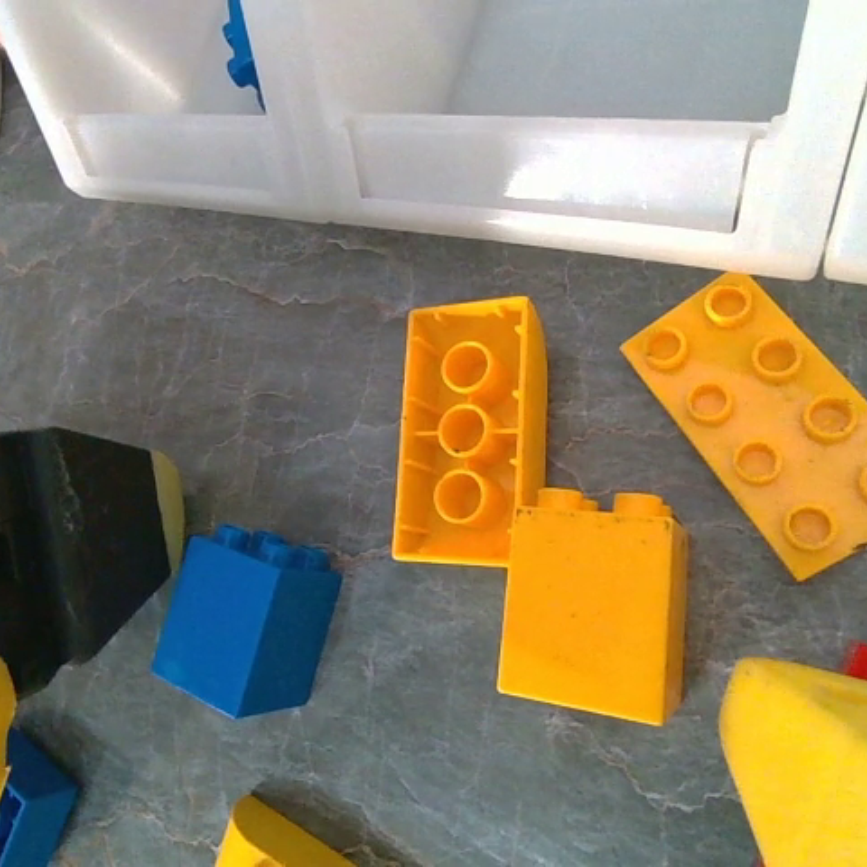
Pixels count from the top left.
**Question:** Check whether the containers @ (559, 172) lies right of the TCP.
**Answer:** Yep.

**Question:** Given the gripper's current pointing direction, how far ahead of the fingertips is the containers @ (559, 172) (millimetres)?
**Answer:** 92

